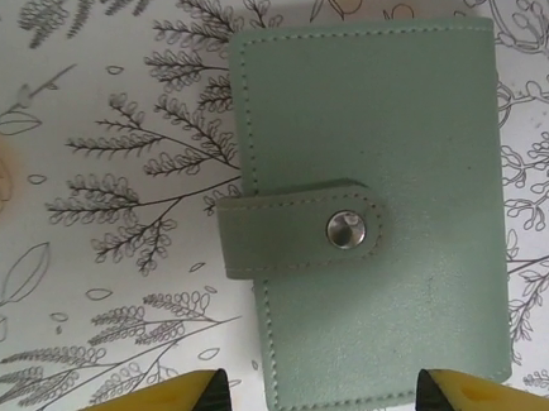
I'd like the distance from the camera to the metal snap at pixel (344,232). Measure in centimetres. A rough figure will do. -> It's roughly 13 centimeters from the lens.
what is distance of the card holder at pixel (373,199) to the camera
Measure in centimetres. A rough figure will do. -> Depth: 13 centimeters.
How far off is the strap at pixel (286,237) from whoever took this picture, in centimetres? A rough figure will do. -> The strap at pixel (286,237) sits about 13 centimeters away.
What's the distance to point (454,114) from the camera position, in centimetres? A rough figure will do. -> Close to 13 centimeters.
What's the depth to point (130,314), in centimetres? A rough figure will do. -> 15 centimeters, roughly.
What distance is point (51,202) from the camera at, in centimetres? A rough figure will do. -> I'd say 14 centimeters.
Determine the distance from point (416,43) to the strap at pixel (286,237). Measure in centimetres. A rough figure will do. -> Best guess: 6 centimeters.
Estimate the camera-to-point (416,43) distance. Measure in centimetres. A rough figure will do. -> Somewhere near 13 centimeters.
